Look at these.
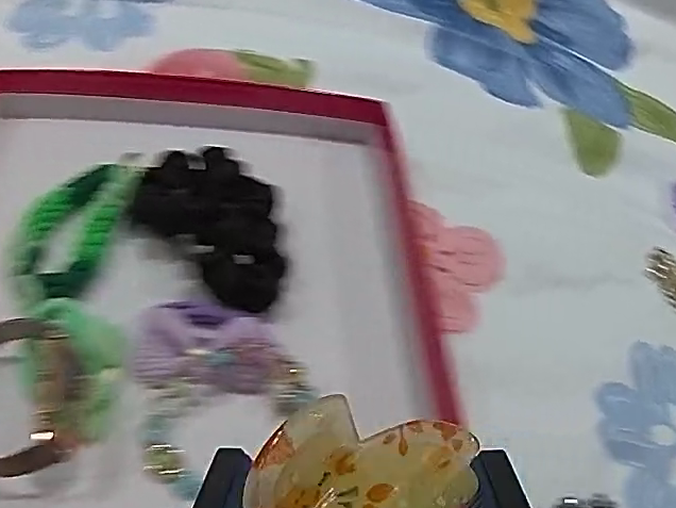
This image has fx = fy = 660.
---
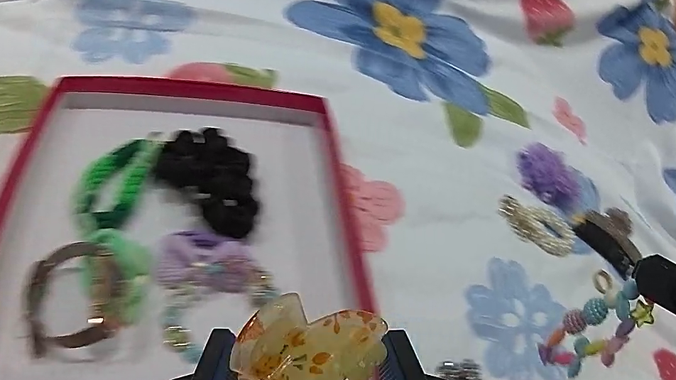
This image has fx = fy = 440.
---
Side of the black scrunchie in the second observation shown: left.
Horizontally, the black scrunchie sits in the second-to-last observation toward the left.
